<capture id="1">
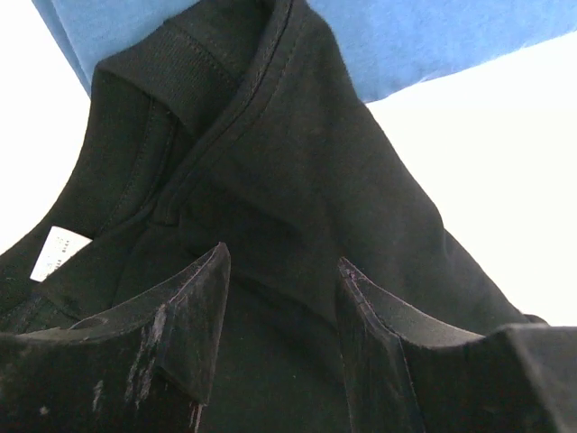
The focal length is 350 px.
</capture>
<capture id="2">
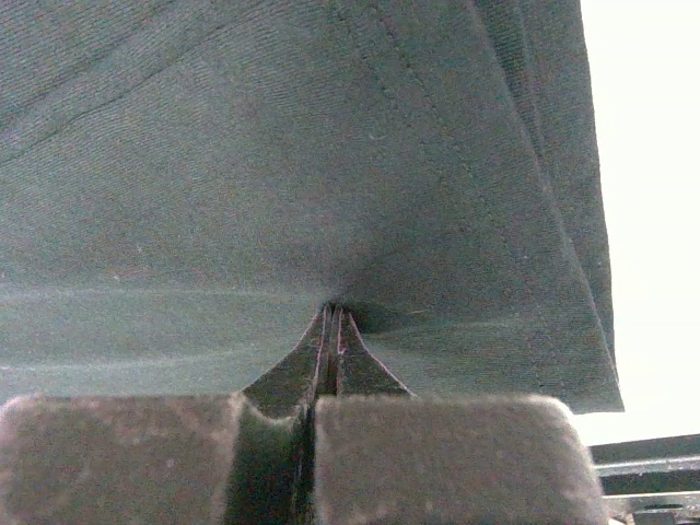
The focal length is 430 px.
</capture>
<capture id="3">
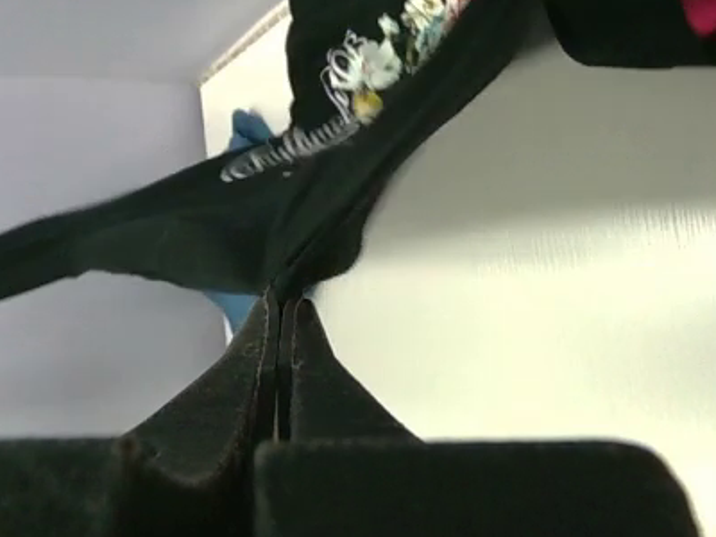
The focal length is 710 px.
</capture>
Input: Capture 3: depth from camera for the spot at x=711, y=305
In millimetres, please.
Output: 411
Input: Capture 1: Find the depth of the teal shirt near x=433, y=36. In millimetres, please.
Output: 146
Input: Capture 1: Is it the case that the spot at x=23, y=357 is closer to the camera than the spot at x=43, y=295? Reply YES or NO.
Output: YES
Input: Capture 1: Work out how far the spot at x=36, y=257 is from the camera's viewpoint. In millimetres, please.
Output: 138
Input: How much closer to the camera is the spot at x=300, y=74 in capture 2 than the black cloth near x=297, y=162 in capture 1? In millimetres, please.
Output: 43
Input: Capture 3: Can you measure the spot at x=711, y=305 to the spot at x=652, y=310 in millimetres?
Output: 38
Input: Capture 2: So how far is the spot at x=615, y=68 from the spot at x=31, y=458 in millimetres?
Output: 108
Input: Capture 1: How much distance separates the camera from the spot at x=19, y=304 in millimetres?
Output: 140
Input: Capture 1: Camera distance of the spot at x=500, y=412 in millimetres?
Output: 39
